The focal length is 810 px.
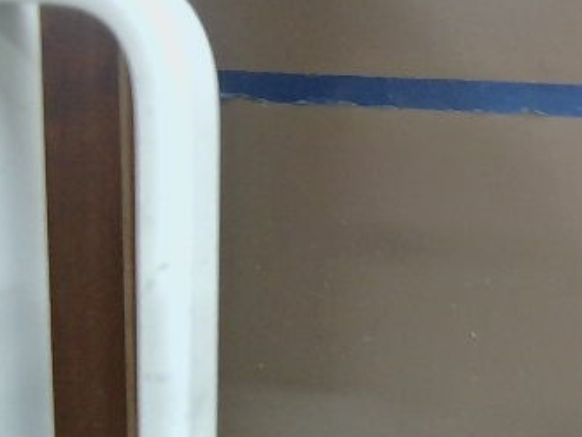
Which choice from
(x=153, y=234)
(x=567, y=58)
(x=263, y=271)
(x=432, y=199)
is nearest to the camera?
(x=153, y=234)

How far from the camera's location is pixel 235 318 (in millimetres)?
286

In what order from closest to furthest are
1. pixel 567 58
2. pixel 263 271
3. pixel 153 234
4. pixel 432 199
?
pixel 153 234, pixel 567 58, pixel 432 199, pixel 263 271

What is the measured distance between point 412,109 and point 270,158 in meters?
0.050

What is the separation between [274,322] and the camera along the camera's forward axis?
0.282 metres

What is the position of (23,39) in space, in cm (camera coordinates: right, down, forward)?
(-4.7, -3.2, 14.8)

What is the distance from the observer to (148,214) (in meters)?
0.112

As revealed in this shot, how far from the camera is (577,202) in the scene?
0.802ft

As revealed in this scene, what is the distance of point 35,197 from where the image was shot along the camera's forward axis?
155 millimetres

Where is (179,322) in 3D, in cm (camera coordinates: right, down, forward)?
(-1.5, 1.4, 11.4)

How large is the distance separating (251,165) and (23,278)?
5.03 inches

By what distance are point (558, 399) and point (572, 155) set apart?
80mm

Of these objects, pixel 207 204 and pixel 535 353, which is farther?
pixel 535 353

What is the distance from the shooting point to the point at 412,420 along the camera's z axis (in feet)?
0.898

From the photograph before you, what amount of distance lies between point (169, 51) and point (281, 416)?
20.1 cm

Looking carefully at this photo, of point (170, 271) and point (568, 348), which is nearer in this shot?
point (170, 271)

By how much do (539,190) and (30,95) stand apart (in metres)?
0.158

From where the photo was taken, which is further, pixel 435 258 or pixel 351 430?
pixel 351 430

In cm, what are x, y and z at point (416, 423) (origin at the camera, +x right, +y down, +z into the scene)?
(4.3, 7.0, 27.4)

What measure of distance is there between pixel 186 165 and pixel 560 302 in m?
0.176

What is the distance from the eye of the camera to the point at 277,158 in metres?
0.270

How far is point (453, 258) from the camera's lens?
259 millimetres

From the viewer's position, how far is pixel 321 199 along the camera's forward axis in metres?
0.269
